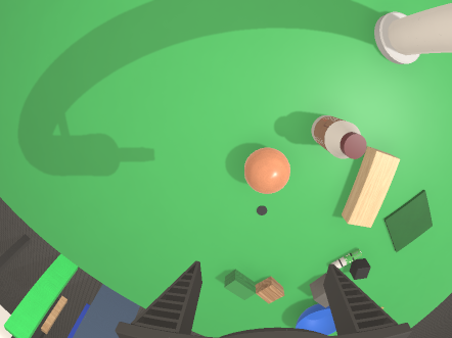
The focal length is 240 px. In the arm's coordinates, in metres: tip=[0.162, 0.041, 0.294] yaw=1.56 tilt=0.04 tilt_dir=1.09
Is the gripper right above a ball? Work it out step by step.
Ball: pixel (267, 171)
Spot straight below the gripper: (253, 163)
Offset right in the picture ≈ 0.019 m
Offset up in the picture ≈ -0.006 m
Picture right, in the arm's axes = (cos(yaw), sin(yaw)) = (cos(1.56), sin(1.56)) = (0.011, 1.000)
Picture up, in the arm's axes = (-sin(yaw), cos(yaw)) = (-1.000, 0.011)
Move = offset right × picture right + offset up × picture up = 0.019 × (0.011, 1.000) + (-0.006) × (-1.000, 0.011) = (0.006, 0.019) m
Goal = tip + move = (0.162, 0.041) + (0.006, 0.019) = (0.168, 0.060) m
Length of the move = √(0.006² + 0.019²) = 0.01992 m
Lined up (within 0.02 m)? 0.01992 < 0.02, so yes
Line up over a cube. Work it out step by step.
Cube: pixel (319, 291)
Spot straight below the gripper: (253, 163)
Offset right in the picture ≈ 0.148 m
Offset up in the picture ≈ -0.271 m
Picture right, in the arm's axes = (cos(yaw), sin(yaw)) = (cos(1.56), sin(1.56)) = (0.011, 1.000)
Picture up, in the arm's axes = (-sin(yaw), cos(yaw)) = (-1.000, 0.011)
Move = offset right × picture right + offset up × picture up = 0.148 × (0.011, 1.000) + (-0.271) × (-1.000, 0.011) = (0.273, 0.145) m
Goal = tip + move = (0.162, 0.041) + (0.273, 0.145) = (0.435, 0.186) m
Length of the move = √(0.273² + 0.145²) = 0.309 m
Lined up to begin with (within 0.02 m)? 0.309 ≥ 0.02, so no
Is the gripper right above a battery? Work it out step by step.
Battery: pixel (348, 258)
Spot straight below the gripper: (253, 163)
Offset right in the picture ≈ 0.200 m
Offset up in the picture ≈ -0.202 m
Picture right, in the arm's axes = (cos(yaw), sin(yaw)) = (cos(1.56), sin(1.56)) = (0.011, 1.000)
Picture up, in the arm's axes = (-sin(yaw), cos(yaw)) = (-1.000, 0.011)
Move = offset right × picture right + offset up × picture up = 0.200 × (0.011, 1.000) + (-0.202) × (-1.000, 0.011) = (0.204, 0.198) m
Goal = tip + move = (0.162, 0.041) + (0.204, 0.198) = (0.366, 0.239) m
Length of the move = √(0.204² + 0.198²) = 0.284 m
Lined up (within 0.02 m)? 0.284 ≥ 0.02, so no
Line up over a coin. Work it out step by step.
Coin: pixel (262, 210)
Spot straight below the gripper: (253, 163)
Offset right in the picture ≈ 0.021 m
Offset up in the picture ≈ -0.099 m
Picture right, in the arm's axes = (cos(yaw), sin(yaw)) = (cos(1.56), sin(1.56)) = (0.011, 1.000)
Picture up, in the arm's axes = (-sin(yaw), cos(yaw)) = (-1.000, 0.011)
Move = offset right × picture right + offset up × picture up = 0.021 × (0.011, 1.000) + (-0.099) × (-1.000, 0.011) = (0.099, 0.020) m
Goal = tip + move = (0.162, 0.041) + (0.099, 0.020) = (0.261, 0.061) m
Length of the move = √(0.099² + 0.020²) = 0.101 m
Lined up to begin with (within 0.02 m)? 0.101 ≥ 0.02, so no
